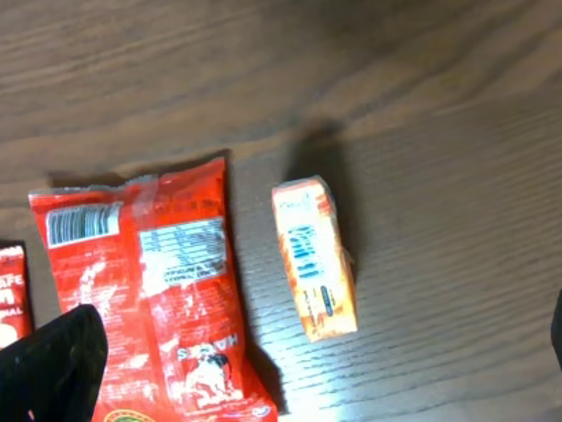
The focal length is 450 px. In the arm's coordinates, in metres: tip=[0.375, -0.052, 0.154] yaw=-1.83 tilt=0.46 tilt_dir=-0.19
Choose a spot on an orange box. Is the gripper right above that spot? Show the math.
Orange box: pixel (316, 276)
Spot straight below the gripper: (327, 255)
Error right in the picture ≈ -0.004 m
Error up in the picture ≈ -0.010 m
Picture right, in the arm's axes = (cos(yaw), sin(yaw)) = (cos(-1.83), sin(-1.83)) = (-0.256, -0.967)
Picture up, in the arm's axes = (-sin(yaw), cos(yaw)) = (0.967, -0.256)
Move = error right × picture right + error up × picture up = -0.004 × (-0.256, -0.967) + (-0.010) × (0.967, -0.256) = (-0.009, 0.006) m
New position = tip + move = (0.375, -0.052) + (-0.009, 0.006) = (0.366, -0.046) m
Distance to move = √((-0.009)² + 0.006²) = 0.011 m
Lined up (within 0.02 m)? 0.011 < 0.02, so yes
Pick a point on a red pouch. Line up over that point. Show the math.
Red pouch: pixel (151, 292)
Spot straight below the gripper: (327, 255)
Error right in the picture ≈ -0.092 m
Error up in the picture ≈ -0.023 m
Picture right, in the arm's axes = (cos(yaw), sin(yaw)) = (cos(-1.83), sin(-1.83)) = (-0.256, -0.967)
Picture up, in the arm's axes = (-sin(yaw), cos(yaw)) = (0.967, -0.256)
Move = error right × picture right + error up × picture up = -0.092 × (-0.256, -0.967) + (-0.023) × (0.967, -0.256) = (0.001, 0.095) m
New position = tip + move = (0.375, -0.052) + (0.001, 0.095) = (0.376, 0.043) m
Distance to move = √(0.001² + 0.095²) = 0.095 m
Lined up already (within 0.02 m)? 0.095 ≥ 0.02, so no
